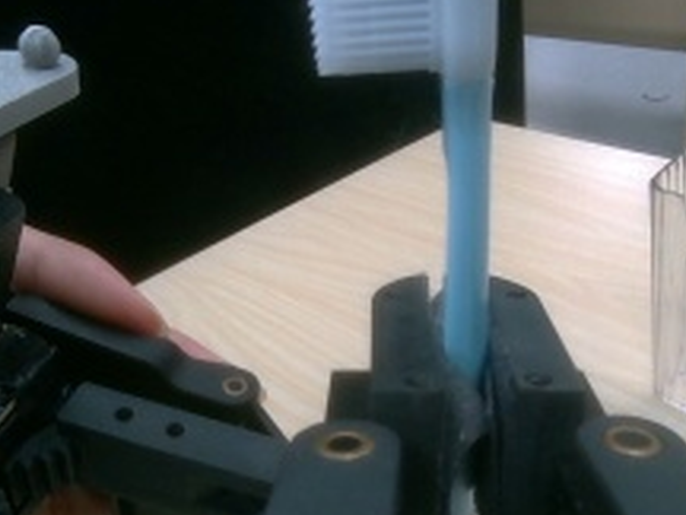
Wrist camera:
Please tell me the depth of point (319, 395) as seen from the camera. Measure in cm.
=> 34.6 cm, roughly.
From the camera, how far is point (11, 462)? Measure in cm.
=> 12.4 cm, roughly.
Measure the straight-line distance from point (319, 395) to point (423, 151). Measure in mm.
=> 293 mm
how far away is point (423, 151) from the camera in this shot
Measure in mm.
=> Looks like 579 mm.
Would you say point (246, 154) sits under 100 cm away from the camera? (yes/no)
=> Yes.
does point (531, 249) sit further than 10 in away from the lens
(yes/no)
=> Yes.
